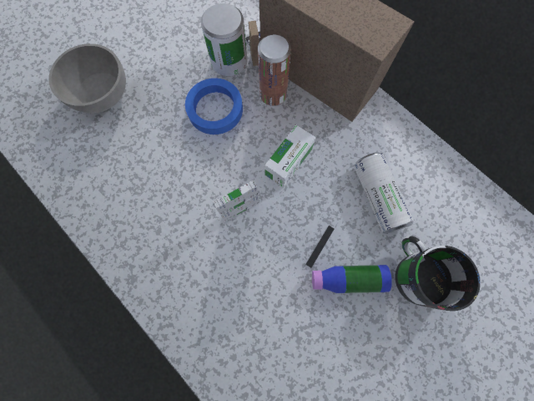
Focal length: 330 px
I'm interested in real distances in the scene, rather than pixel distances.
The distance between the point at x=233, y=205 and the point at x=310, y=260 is 163 millimeters.
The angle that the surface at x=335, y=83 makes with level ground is 90 degrees.
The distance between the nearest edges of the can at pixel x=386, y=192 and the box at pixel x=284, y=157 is 81 millimeters.
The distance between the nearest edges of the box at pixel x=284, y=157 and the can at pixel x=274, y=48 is 73 millimeters.
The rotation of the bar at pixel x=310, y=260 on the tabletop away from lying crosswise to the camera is 58 degrees.
